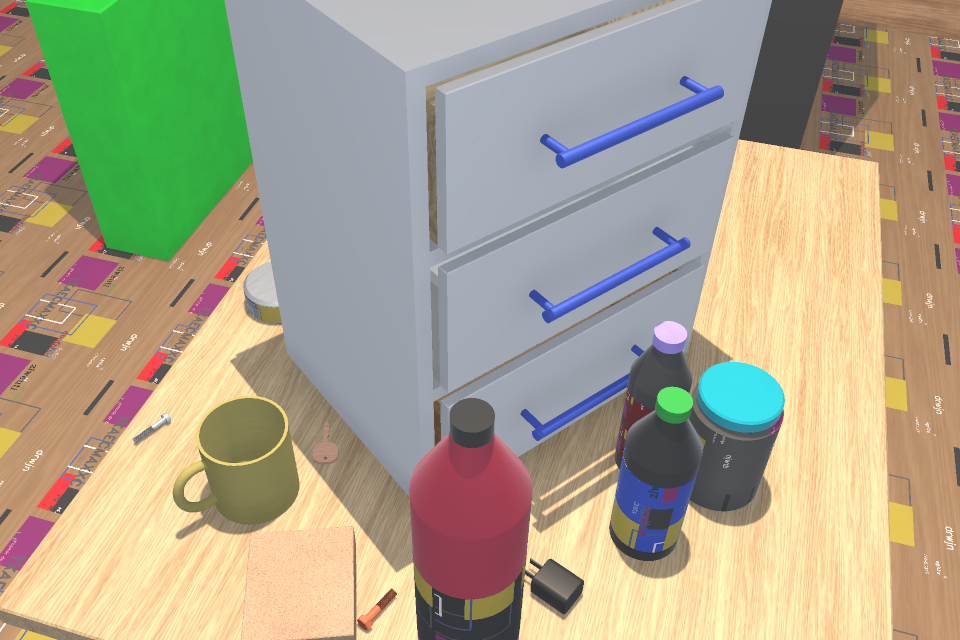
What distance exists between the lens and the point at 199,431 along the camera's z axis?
2.881ft

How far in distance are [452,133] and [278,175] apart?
280 mm

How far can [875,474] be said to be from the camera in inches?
38.26

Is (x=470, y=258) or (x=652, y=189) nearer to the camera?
(x=470, y=258)

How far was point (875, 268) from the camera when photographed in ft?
3.987

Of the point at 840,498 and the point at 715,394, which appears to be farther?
the point at 840,498

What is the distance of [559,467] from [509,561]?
1.004ft

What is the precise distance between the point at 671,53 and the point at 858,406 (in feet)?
1.671

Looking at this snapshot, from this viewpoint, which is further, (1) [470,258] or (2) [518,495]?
(1) [470,258]

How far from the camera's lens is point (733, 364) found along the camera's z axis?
89.4cm

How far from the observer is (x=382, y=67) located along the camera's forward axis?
61.7cm

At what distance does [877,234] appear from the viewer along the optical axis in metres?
1.268

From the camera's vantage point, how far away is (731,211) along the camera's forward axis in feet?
4.265

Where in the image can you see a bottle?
(656, 478)

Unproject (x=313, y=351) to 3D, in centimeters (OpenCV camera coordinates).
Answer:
(-17.8, 3.4, 99.8)

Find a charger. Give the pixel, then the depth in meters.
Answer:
(555, 585), 0.843 meters

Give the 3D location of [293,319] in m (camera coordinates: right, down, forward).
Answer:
(-0.202, -0.001, 1.009)

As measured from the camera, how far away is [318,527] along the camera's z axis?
91.3cm

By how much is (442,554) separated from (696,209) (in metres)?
0.434
